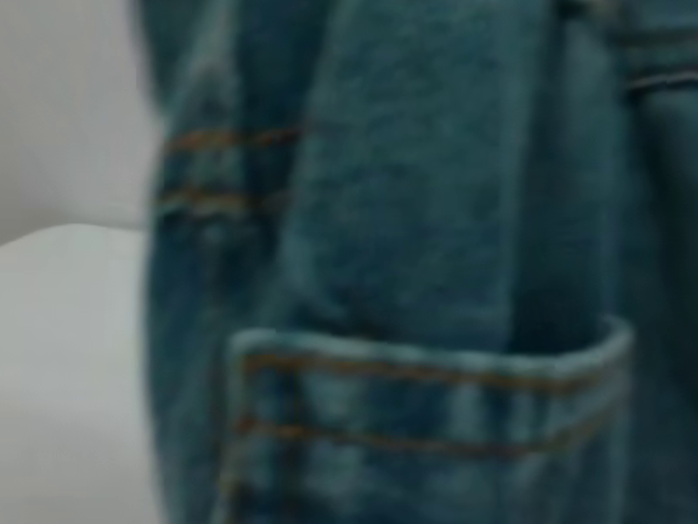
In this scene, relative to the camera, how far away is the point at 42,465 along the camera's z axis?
1.319ft

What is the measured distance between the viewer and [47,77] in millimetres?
667

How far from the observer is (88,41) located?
645 mm

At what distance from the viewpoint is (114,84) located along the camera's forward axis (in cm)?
65.0

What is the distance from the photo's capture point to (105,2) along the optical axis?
24.78 inches

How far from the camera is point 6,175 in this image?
71.1cm

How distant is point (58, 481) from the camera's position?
0.389 metres

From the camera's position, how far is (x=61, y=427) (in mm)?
430

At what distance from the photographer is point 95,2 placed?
632 millimetres
